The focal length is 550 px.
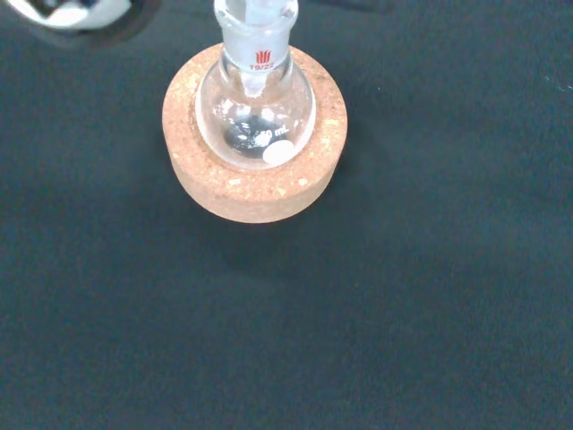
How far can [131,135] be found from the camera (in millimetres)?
255

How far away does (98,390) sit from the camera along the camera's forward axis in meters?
0.22

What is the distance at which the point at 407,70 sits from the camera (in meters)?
0.28

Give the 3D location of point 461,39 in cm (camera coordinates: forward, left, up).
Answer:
(29.0, -9.1, 9.3)

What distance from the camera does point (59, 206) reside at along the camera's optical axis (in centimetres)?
24.0

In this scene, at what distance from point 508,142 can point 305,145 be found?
0.365ft

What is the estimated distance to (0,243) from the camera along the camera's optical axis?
0.23 m

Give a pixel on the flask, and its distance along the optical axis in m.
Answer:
(254, 125), 0.214 m

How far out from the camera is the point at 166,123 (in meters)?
0.23

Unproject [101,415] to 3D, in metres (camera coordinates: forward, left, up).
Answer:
(0.214, 0.073, -0.077)

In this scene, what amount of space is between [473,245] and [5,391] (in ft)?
0.67

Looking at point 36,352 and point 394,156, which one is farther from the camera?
point 394,156

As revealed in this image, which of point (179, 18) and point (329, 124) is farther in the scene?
point (179, 18)

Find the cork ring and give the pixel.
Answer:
(260, 192)

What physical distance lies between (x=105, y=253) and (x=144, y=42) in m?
0.11

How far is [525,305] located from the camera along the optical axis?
0.24 meters

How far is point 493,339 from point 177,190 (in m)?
0.15

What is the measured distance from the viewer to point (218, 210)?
0.778ft

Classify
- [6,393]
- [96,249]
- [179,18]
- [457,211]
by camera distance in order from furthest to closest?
1. [179,18]
2. [457,211]
3. [96,249]
4. [6,393]
